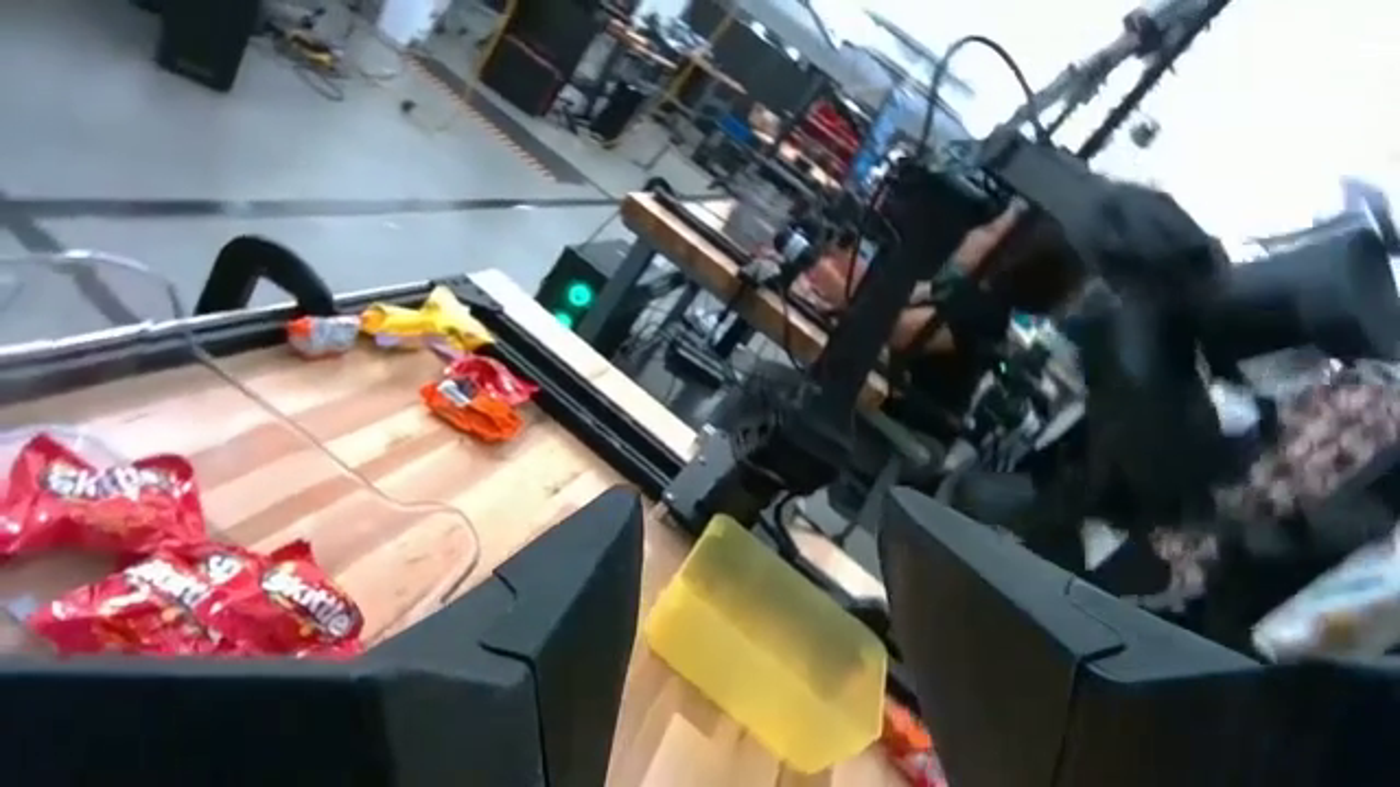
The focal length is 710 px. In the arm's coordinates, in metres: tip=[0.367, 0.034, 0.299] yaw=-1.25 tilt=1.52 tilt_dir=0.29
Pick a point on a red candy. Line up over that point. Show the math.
Red candy: pixel (123, 510)
Spot straight below the gripper: below the image
Gap right in the image ~ -0.175 m
Gap up in the image ~ 0.203 m
Image right, in the arm's axes = (cos(yaw), sin(yaw)) = (cos(-1.25), sin(-1.25)) = (0.315, -0.949)
Image up, in the arm's axes = (-sin(yaw), cos(yaw)) = (0.949, 0.315)
Move = gap right * image right + gap up * image up = -0.175 * (0.315, -0.949) + 0.203 * (0.949, 0.315) = (0.138, 0.230) m
New position = tip + move = (0.367, 0.034) + (0.138, 0.230) = (0.505, 0.264) m
Length of the move = sqrt(0.138**2 + 0.230**2) = 0.268 m
Lined up before the move (within 0.02 m)? 0.268 >= 0.02, so no
